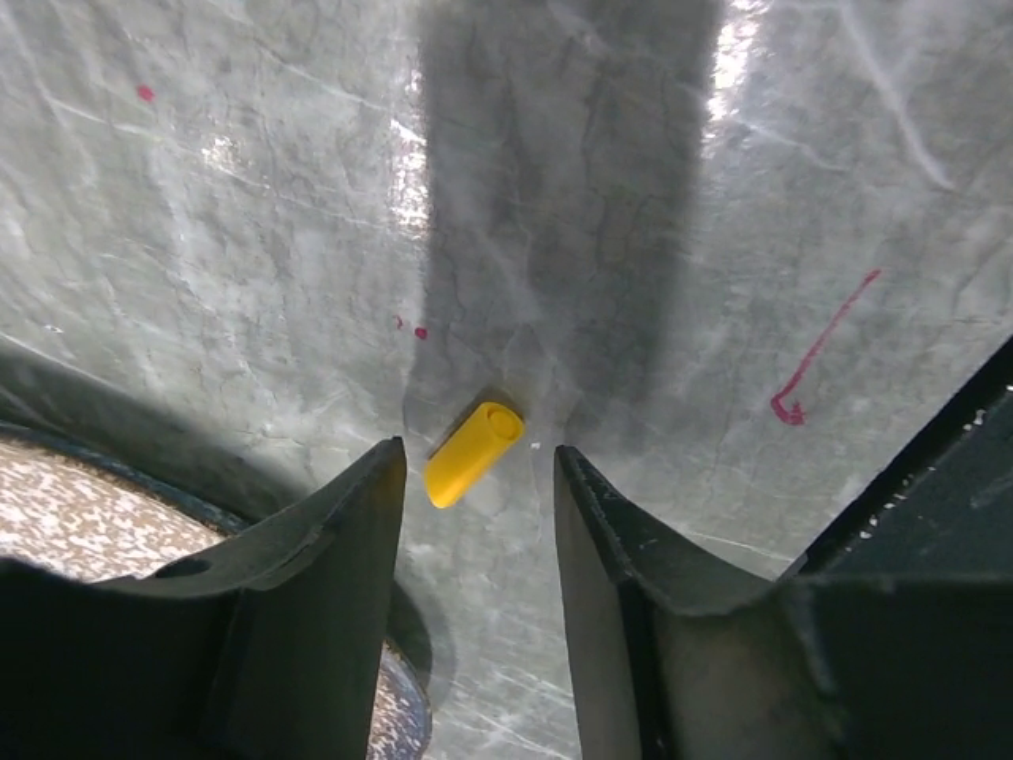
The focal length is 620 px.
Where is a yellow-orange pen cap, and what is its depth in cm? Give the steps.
Location: (494, 426)
Endpoints: (452, 436), (486, 470)
Size in the image = √((486 − 452)² + (470 − 436)²) = 48 px
Actual size ≈ 1.2 cm
Distance = focal length × actual size ÷ size in the image = 620 × 1.2 ÷ 48 = 15.5 cm
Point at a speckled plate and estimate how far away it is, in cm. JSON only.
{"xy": [83, 515], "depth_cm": 18.8}
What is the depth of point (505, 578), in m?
0.197
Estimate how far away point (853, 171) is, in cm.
10.4
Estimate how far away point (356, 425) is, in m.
0.160
